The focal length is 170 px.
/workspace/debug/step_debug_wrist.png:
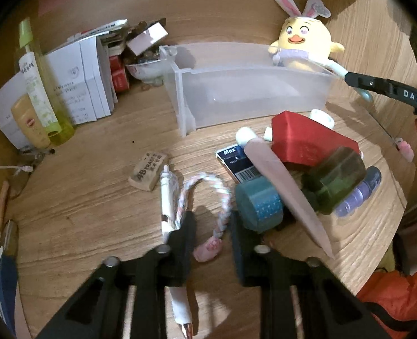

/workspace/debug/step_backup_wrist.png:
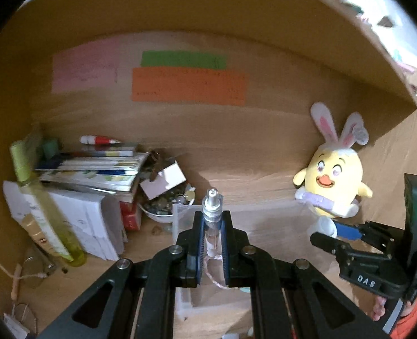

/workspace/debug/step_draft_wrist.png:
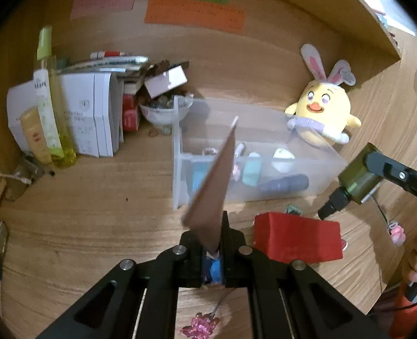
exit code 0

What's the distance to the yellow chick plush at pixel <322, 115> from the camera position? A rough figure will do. About 0.32 meters.
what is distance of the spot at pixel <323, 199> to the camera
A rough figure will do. About 0.25 meters.
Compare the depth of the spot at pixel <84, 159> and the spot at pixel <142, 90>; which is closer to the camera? The spot at pixel <84, 159>.
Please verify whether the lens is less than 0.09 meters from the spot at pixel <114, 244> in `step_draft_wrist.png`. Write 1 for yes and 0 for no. 0
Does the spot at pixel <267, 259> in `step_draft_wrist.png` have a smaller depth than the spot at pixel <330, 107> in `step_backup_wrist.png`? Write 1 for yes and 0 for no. 1
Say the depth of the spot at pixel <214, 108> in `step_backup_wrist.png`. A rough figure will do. About 0.30 meters.
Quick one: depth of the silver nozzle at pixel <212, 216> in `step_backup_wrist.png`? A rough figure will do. About 0.10 meters.
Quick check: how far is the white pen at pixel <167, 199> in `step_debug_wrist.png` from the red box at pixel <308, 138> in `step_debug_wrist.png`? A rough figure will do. About 0.14 meters.
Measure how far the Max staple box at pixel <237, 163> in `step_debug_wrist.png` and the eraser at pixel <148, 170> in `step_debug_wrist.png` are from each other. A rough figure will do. About 0.08 meters.
